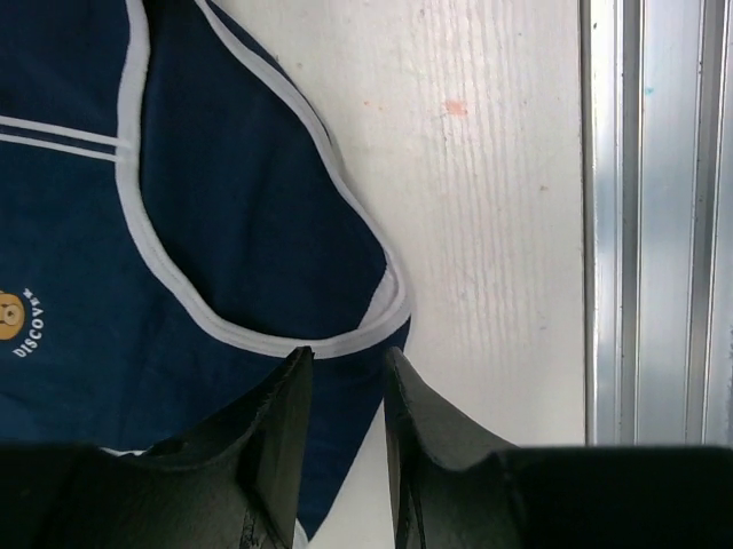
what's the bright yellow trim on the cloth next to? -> the trim is white, not yellow
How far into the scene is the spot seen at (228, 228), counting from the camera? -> 180 mm
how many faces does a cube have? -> a cube has six faces.
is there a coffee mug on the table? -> no, there's no mug
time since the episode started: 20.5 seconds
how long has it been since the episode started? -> it's been 20.5 seconds since the episode started.
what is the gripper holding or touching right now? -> its jaws are open around the edge of a dark cloth item, and it doesn't seem to be gripping anything.
